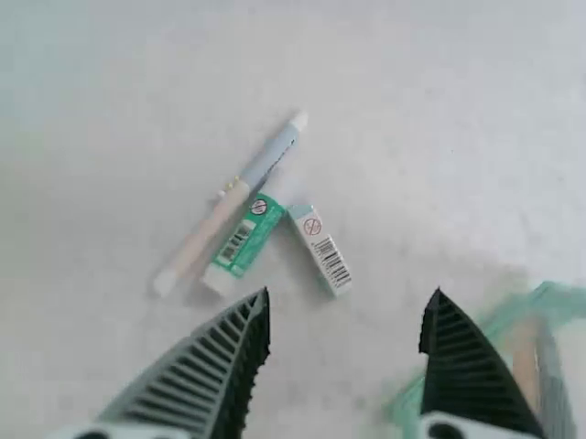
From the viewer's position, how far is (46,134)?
0.24m

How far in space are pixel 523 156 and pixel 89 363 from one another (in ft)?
0.95

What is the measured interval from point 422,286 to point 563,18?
0.753 feet

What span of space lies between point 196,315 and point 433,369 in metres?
0.16

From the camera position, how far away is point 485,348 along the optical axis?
0.317 ft

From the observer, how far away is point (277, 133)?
257 millimetres

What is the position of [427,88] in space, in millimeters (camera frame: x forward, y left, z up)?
(278, -89, 88)

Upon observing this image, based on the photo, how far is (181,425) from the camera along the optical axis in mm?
79

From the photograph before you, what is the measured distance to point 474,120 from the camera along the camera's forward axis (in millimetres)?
276

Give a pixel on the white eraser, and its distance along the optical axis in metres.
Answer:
(321,248), 0.236 metres

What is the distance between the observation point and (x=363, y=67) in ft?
0.90

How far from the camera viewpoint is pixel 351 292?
0.24 m

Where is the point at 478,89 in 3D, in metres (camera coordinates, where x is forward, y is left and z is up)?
(0.282, -0.125, 0.089)

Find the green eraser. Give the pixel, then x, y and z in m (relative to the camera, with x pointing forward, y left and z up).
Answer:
(239, 242), at (0.225, 0.030, -0.013)

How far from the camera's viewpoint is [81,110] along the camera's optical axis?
0.817ft

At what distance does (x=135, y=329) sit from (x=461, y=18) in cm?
29.4
